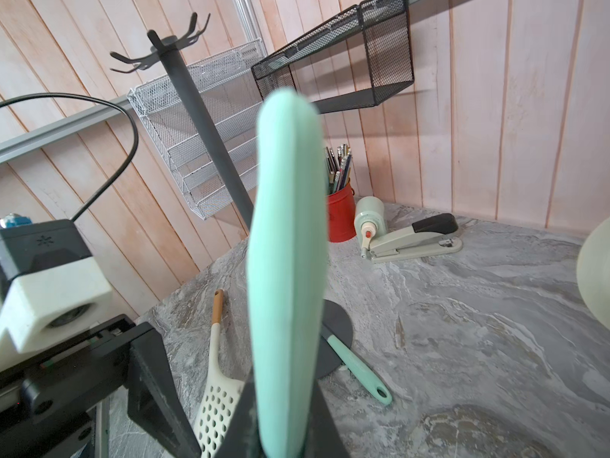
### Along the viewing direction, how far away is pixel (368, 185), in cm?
It's 73.8 centimeters away.

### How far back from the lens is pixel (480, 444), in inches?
About 10.7 inches from the camera.

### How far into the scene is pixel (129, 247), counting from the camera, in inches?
Roughly 25.8 inches.

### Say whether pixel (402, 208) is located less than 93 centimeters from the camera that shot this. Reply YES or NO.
YES

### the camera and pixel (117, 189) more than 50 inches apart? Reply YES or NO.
NO

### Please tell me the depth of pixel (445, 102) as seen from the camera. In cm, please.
About 49.9 centimeters from the camera.

